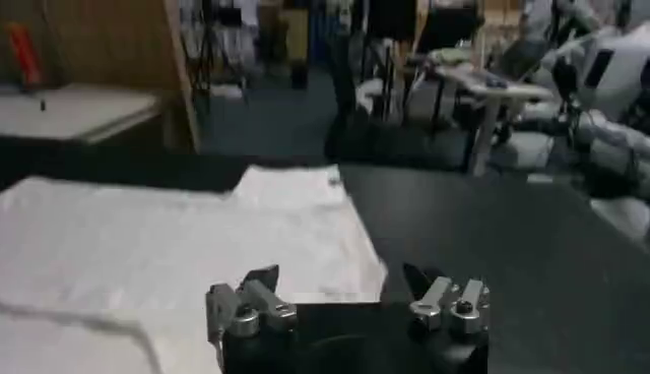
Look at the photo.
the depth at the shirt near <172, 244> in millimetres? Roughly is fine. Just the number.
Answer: 445
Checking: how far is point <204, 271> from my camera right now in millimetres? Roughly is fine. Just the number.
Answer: 398
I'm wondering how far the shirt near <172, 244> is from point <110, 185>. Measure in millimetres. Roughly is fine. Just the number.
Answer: 256
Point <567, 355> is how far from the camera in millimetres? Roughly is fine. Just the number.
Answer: 321
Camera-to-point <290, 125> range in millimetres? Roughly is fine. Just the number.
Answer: 3751
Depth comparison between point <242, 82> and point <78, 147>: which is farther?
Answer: point <242, 82>
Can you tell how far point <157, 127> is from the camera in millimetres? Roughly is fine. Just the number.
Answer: 1310
